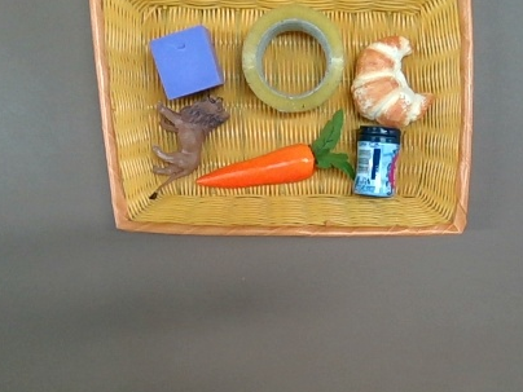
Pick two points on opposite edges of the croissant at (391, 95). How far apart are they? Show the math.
Real size ~ 9.7 cm
Edge pixels: (370, 45), (405, 125)
Size in pixels = sqrt((405 - 370)**2 + (125 - 45)**2) = 87 px
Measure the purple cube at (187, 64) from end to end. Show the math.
Real size ~ 6.4 cm
Edge pixels: (177, 32), (197, 92)
Size in pixels = sqrt((197 - 177)**2 + (92 - 32)**2) = 63 px
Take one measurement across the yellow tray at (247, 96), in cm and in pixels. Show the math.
Real size ~ 39.8 cm
Edge pixels: (100, 96), (471, 96)
Size in pixels = 471 - 100 = 371 px
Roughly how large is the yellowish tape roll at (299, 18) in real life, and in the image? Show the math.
Real size ~ 11.1 cm
Edge pixels: (293, 5), (293, 111)
Size in pixels = 111 - 5 = 106 px
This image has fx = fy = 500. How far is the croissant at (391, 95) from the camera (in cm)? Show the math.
Distance from the camera = focal length * real size / size in pixels = 500 * 9.7 / 87 = 55.7 cm
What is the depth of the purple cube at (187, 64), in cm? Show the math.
Distance from the camera = focal length * real size / size in pixels = 500 * 6.4 / 63 = 50.8 cm
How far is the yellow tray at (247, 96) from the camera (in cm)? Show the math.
Distance from the camera = focal length * real size / size in pixels = 500 * 39.8 / 371 = 53.6 cm
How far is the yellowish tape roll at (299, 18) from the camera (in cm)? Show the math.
Distance from the camera = focal length * real size / size in pixels = 500 * 11.1 / 106 = 52.4 cm
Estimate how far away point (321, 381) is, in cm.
66.1
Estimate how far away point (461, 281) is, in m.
0.636
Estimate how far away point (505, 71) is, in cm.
58.9
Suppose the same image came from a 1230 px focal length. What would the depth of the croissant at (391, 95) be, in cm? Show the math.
Distance from the camera = focal length * real size / size in pixels = 1230 * 9.7 / 87 = 137.1 cm
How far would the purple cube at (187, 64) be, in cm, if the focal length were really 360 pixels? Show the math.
Distance from the camera = focal length * real size / size in pixels = 360 * 6.4 / 63 = 36.6 cm
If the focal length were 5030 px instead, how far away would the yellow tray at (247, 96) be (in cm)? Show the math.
Distance from the camera = focal length * real size / size in pixels = 5030 * 39.8 / 371 = 539.6 cm
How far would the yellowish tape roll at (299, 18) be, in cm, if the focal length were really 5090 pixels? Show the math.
Distance from the camera = focal length * real size / size in pixels = 5090 * 11.1 / 106 = 533.0 cm
